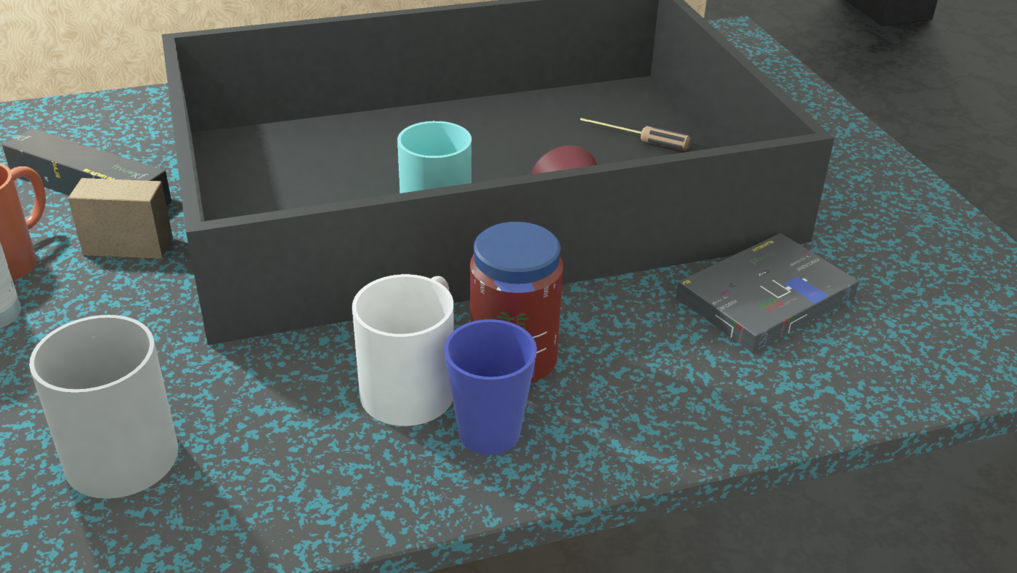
the spot at <214, 142> further than 200 centimeters from cam
=> No.
the box located at <120, 218> further than 42 centimeters from cam
=> Yes.
the cup located at <489, 398> further than 100 centimeters from cam
=> No.
